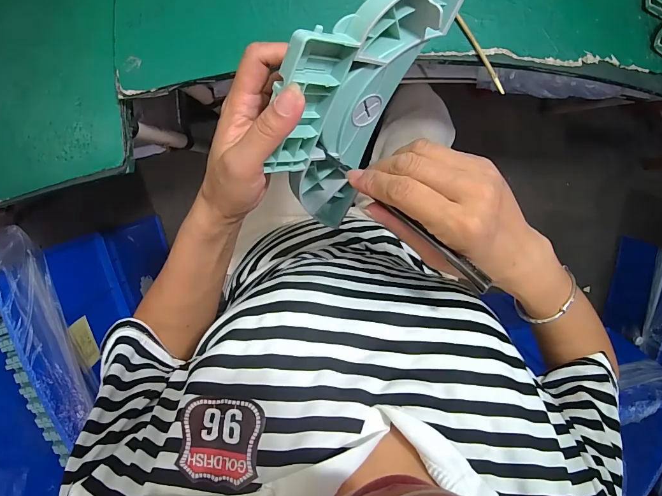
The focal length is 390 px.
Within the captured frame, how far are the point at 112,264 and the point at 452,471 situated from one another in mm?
883

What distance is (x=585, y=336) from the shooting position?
0.303 meters

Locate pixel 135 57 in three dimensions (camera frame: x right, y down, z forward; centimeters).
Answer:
(-21.2, -22.1, 36.3)

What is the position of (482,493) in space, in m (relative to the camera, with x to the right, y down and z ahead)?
(0.094, 0.142, 0.187)

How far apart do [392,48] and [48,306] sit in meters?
0.669

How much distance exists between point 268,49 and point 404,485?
0.774ft

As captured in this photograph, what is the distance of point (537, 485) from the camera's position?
0.187m

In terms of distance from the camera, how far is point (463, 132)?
3.610 ft

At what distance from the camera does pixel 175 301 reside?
0.324 m

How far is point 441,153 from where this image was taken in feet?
0.778

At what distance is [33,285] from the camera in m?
0.527

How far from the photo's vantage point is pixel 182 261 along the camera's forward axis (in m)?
0.298

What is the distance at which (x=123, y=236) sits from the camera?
90.2 centimetres

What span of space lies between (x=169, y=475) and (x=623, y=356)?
974 millimetres

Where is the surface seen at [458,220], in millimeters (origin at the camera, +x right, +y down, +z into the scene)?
(73, -17, 216)

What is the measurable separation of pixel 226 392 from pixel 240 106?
0.586 ft

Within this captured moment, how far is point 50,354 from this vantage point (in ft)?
1.751

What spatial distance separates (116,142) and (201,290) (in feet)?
0.725
